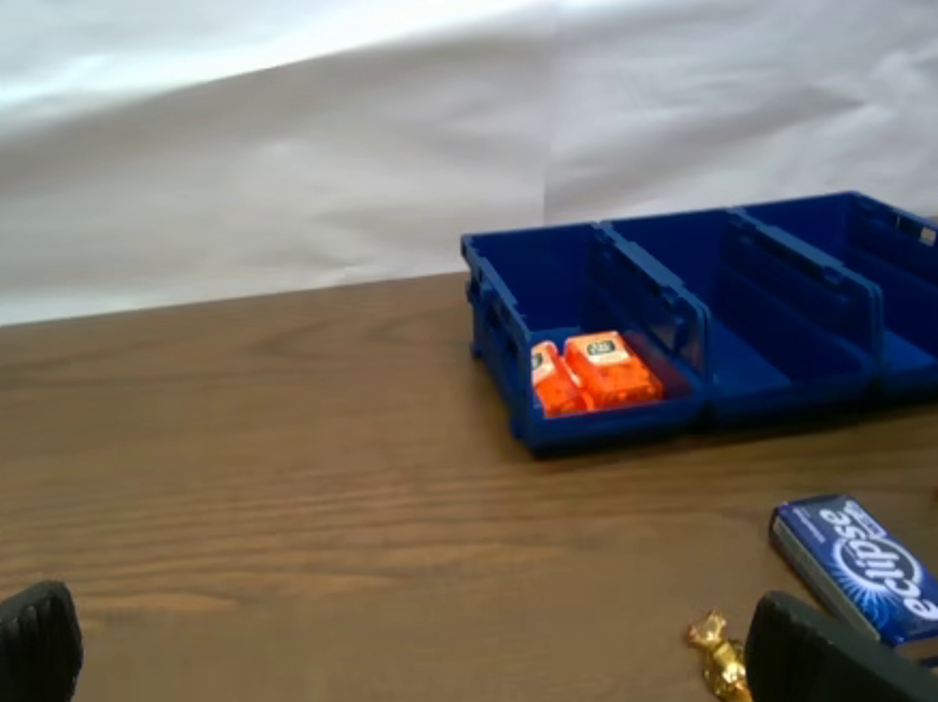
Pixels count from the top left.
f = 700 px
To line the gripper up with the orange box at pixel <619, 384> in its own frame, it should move 10.8 cm to the right and 10.8 cm down.
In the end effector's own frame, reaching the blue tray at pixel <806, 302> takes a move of 22.8 cm to the right, 7.5 cm down and 34.4 cm forward.
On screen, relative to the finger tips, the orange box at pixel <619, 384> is higher.
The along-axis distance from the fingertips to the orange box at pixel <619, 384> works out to 29.1 cm.
